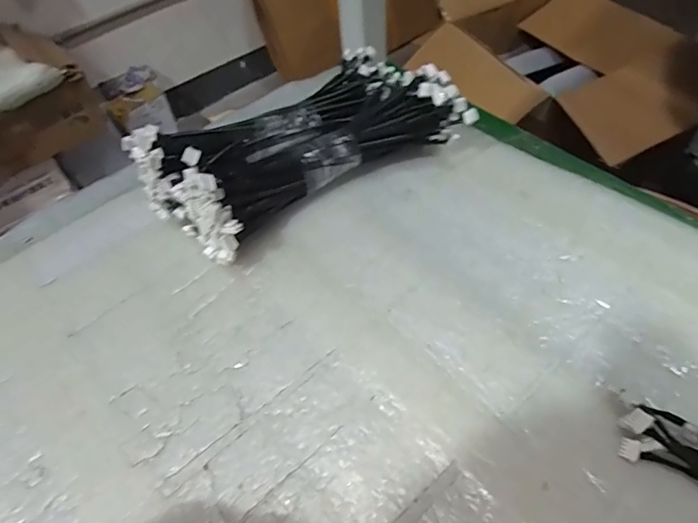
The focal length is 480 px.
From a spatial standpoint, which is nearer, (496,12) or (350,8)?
(350,8)

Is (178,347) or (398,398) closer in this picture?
(398,398)

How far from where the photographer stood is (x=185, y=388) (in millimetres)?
338

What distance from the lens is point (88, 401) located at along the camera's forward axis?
0.339m

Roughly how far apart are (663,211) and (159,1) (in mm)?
1711

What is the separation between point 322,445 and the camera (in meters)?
0.309

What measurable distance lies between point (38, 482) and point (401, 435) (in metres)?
0.234

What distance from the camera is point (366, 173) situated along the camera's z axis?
0.456 metres

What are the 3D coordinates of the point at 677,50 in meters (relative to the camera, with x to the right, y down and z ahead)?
(1.021, -0.656, 1.502)

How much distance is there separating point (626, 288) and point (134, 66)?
5.522 feet

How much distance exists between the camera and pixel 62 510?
29.6 cm

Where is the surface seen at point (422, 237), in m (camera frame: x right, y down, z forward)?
(0.063, -0.021, 0.412)

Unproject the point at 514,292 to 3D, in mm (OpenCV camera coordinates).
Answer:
(127, 24, 372)

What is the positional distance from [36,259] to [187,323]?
6.58 inches

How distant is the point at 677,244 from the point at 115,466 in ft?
1.473

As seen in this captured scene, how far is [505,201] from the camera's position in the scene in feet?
1.419

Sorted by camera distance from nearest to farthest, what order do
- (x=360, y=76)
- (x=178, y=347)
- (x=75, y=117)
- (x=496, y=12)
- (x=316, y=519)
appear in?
(x=316, y=519) < (x=178, y=347) < (x=360, y=76) < (x=75, y=117) < (x=496, y=12)

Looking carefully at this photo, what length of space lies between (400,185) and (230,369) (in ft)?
0.738

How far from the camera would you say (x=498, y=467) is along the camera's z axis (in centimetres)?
29.6

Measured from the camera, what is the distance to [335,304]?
1.230 ft

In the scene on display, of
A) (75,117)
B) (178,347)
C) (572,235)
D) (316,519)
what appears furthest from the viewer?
(75,117)

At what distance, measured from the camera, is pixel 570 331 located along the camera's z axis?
34.9 centimetres

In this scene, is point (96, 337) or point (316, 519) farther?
point (96, 337)
